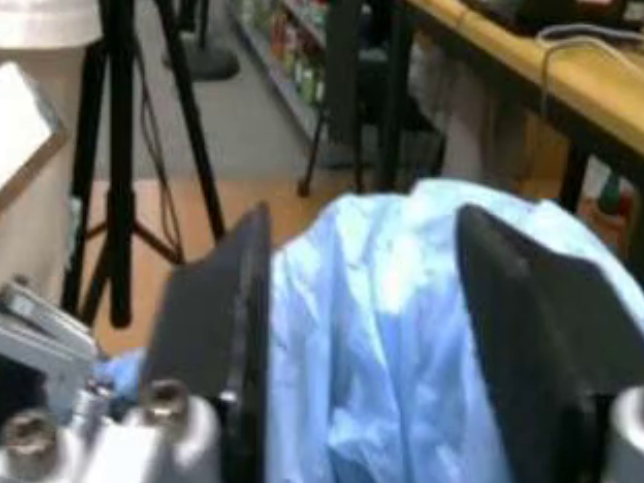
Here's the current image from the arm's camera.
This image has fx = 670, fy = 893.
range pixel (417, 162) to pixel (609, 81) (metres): 0.90
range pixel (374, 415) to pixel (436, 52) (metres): 1.73
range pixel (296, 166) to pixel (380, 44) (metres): 0.77
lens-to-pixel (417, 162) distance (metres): 2.13
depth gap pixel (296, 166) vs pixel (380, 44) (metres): 0.68
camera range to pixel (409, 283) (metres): 0.22
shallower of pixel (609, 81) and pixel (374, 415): pixel (374, 415)
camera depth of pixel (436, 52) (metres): 1.87
